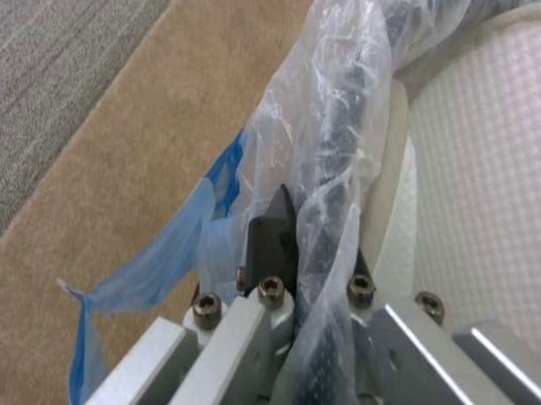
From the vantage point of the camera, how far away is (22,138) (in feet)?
1.479

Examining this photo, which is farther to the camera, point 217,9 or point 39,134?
point 217,9

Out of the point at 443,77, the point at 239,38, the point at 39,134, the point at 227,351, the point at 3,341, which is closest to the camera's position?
the point at 227,351

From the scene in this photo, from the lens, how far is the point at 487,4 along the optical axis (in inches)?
5.50

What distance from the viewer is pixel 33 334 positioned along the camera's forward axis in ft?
1.155

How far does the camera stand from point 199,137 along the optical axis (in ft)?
1.713

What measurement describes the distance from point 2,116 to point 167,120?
233 mm

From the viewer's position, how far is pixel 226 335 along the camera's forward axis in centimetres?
7.9

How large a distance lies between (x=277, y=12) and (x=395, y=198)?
671 millimetres

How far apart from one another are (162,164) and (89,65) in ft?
0.657

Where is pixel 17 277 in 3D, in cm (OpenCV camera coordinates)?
(-30.4, 6.7, 37.3)

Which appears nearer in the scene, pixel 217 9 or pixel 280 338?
pixel 280 338

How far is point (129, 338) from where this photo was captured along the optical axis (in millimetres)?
372

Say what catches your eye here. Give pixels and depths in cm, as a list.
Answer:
- trash bin (358, 87): 11.8 cm

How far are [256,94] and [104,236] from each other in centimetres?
32.2

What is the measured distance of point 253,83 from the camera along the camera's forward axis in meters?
0.609

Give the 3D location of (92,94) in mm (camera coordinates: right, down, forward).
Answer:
(-288, -132, 513)

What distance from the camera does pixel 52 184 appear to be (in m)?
0.432
